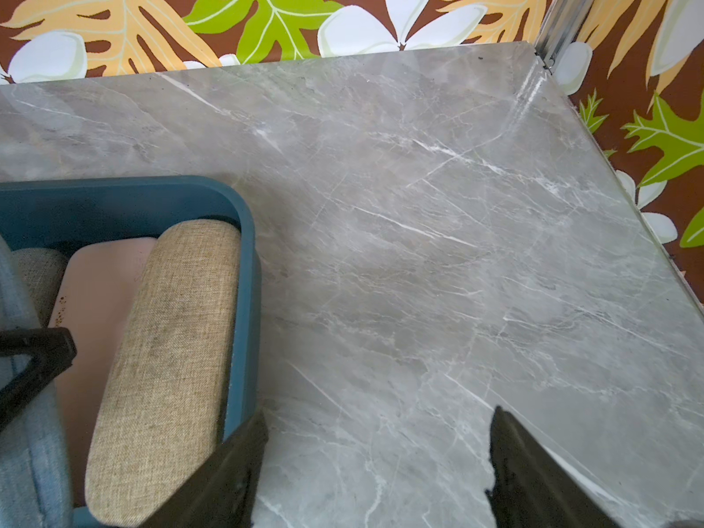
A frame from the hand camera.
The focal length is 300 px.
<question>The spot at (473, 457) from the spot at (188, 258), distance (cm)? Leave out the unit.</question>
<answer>23.1</answer>
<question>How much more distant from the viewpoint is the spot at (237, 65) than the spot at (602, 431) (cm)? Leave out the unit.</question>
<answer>18.0</answer>
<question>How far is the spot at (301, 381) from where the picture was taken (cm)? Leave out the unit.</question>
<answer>23.0</answer>
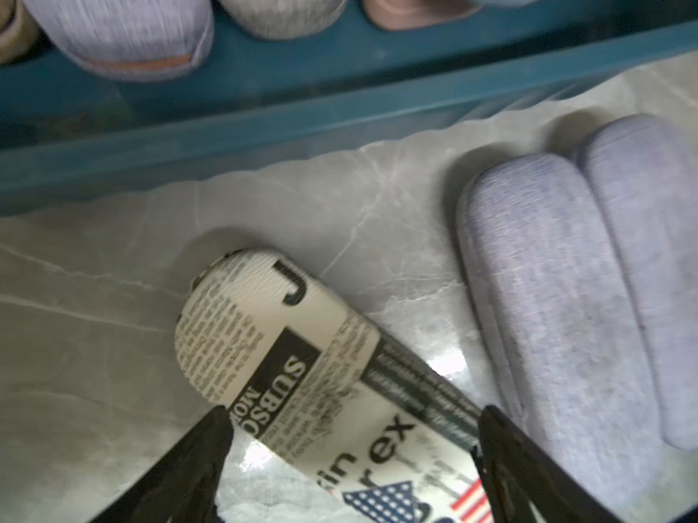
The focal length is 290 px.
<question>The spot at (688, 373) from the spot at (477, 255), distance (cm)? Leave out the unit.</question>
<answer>11.2</answer>
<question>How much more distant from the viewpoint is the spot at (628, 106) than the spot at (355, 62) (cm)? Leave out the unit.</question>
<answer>2.7</answer>
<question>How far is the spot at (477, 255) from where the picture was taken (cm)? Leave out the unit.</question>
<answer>13.2</answer>
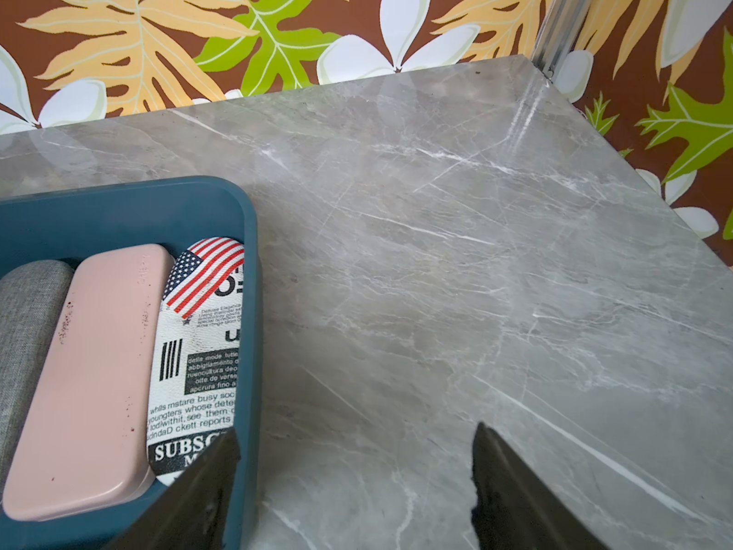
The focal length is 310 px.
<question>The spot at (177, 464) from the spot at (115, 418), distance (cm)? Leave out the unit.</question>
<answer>4.8</answer>
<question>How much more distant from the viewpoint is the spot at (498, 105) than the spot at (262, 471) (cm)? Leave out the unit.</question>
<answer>20.0</answer>
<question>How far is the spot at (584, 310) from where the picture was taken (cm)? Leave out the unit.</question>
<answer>25.1</answer>
